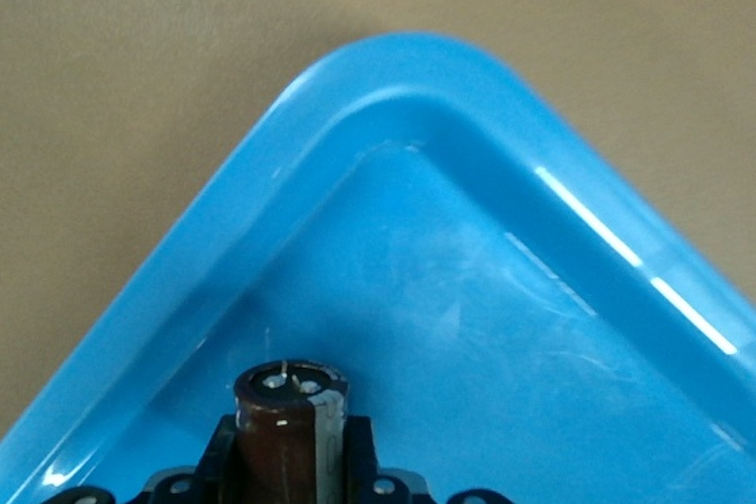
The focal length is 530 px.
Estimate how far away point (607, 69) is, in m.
0.140
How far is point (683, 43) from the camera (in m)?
0.137
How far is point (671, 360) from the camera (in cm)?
14.6
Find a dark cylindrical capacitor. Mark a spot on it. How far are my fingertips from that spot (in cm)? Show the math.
Where the fingertips would meet: pixel (294, 464), depth ≈ 16.4 cm
Dark cylindrical capacitor: pixel (291, 410), depth ≈ 12.6 cm
Forward = object depth − fingertip depth = 12.6 − 16.4 = -3.8 cm
Right of the fingertips ≈ 0.2 cm
Down from the fingertips ≈ -2.8 cm
Total distance = √(forward² + right² + down²) = √((-3.8)² + 0.2² + (-2.8)²) = 4.7 cm
